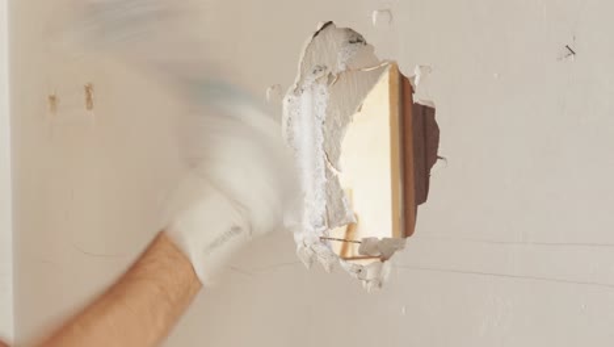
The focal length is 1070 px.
Does the white work glove fit in 3 inches of space side to side?
A. No B. Yes
=> A
Depth estimate for the white work glove, please.
A. 9.8 inches B. 40.8 inches C. 25.3 inches D. 15.7 inches
=> B
Checking: how far is the white work glove @ (231, 188) from the hole in wall @ (357, 154)?
A. 50.3 inches B. 11.5 inches C. 5.5 inches D. 24.1 inches
=> C
